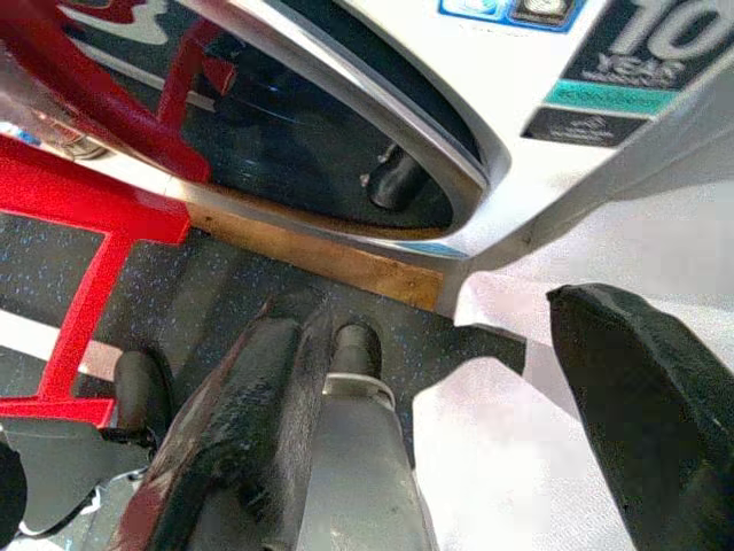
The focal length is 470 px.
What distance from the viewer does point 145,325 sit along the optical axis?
0.655 m

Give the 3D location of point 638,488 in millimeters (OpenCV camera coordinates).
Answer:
(43, 35, 73)

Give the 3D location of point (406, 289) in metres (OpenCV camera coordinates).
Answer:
(0.056, 0.029, 0.695)

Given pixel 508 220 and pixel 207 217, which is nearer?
pixel 508 220

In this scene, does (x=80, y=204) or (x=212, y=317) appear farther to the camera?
(x=212, y=317)

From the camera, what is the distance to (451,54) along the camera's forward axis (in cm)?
17.9

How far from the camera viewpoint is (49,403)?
0.526 metres

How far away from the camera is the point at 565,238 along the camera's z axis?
0.291 meters

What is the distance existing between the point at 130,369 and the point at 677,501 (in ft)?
2.237

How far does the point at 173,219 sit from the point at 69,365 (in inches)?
8.56

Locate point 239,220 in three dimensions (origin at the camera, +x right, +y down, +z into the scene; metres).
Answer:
(-0.198, -0.075, 0.702)

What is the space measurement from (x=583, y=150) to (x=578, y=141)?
11 millimetres

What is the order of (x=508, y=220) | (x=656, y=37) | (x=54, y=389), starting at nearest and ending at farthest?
1. (x=656, y=37)
2. (x=508, y=220)
3. (x=54, y=389)

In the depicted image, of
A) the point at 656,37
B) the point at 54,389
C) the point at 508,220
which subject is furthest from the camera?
the point at 54,389

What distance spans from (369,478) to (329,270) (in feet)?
1.688

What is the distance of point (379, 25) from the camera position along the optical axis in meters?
0.173

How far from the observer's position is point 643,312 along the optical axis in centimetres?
7.7

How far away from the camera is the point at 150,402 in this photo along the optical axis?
24.10 inches

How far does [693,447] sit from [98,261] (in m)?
0.592

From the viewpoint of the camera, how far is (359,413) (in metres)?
0.252

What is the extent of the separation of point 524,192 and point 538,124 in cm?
9.8

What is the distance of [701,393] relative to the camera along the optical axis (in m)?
0.062

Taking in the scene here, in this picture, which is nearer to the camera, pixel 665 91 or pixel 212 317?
pixel 665 91
